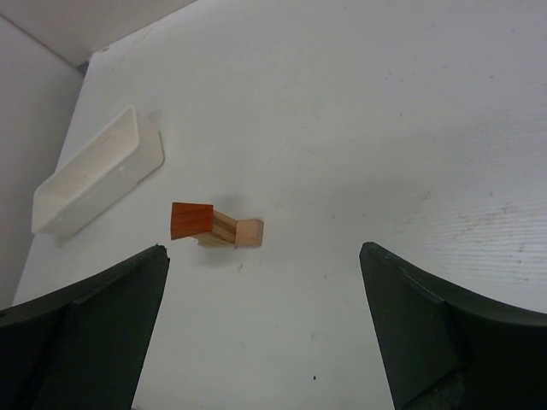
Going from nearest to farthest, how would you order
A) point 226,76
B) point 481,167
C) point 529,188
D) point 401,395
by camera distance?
point 401,395
point 529,188
point 481,167
point 226,76

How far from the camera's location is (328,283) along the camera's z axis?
1.125 feet

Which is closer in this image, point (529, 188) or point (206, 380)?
point (529, 188)

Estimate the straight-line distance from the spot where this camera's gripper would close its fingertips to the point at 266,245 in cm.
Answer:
24.8

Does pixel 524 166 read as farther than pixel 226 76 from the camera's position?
No

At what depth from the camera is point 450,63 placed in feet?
1.14

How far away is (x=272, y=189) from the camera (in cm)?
41.7

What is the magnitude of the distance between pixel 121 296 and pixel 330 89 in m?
0.38

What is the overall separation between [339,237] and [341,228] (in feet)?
0.03

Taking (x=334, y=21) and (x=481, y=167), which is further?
(x=334, y=21)

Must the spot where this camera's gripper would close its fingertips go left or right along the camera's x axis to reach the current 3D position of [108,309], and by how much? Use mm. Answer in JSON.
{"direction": "left", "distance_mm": 43}

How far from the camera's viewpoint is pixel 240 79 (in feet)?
1.68

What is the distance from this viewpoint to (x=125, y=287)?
108 mm

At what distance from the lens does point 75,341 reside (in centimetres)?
8.2

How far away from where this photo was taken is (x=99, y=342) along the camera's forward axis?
0.304 ft

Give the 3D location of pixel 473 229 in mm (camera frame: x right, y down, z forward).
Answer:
(172, 19, 291)

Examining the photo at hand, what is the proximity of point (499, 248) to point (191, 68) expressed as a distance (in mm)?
532

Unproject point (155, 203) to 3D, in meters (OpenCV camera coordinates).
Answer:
(-0.187, -0.006, 0.524)

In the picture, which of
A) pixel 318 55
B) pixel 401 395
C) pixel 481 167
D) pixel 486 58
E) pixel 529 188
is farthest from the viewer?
pixel 318 55

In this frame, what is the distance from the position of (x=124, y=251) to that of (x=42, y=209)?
21.7cm

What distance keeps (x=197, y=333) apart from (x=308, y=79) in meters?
0.35

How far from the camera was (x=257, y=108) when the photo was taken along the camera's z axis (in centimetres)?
47.3

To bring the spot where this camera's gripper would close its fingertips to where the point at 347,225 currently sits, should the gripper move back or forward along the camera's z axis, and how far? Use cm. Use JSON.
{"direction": "forward", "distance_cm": 20.3}

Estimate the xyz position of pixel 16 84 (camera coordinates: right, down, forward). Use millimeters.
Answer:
(-601, -287, 776)

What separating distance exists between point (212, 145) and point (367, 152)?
236mm

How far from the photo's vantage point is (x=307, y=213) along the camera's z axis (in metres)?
0.38

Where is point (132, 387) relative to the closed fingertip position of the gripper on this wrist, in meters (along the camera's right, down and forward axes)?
(-0.043, 0.042, -0.036)
